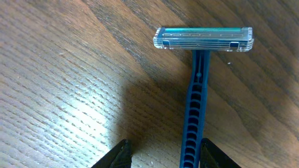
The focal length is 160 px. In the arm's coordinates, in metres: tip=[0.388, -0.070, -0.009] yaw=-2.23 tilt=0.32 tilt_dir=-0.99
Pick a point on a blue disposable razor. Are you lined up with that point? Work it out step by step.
Blue disposable razor: pixel (198, 85)
Where the gripper would land: (158, 143)
Error right in the picture ~ 0.021 m
Error up in the picture ~ 0.037 m
Picture right, in the arm's axes = (cos(yaw), sin(yaw)) = (cos(-2.23), sin(-2.23)) = (-0.612, -0.790)
Picture up, in the arm's axes = (-sin(yaw), cos(yaw)) = (0.790, -0.612)
Move = error right * picture right + error up * picture up = 0.021 * (-0.612, -0.790) + 0.037 * (0.790, -0.612) = (0.016, -0.039) m
Goal = tip + move = (0.388, -0.070) + (0.016, -0.039) = (0.404, -0.109) m
Distance to move = sqrt(0.016**2 + (-0.039)**2) = 0.042 m
Lined up (within 0.02 m)? 0.042 >= 0.02, so no
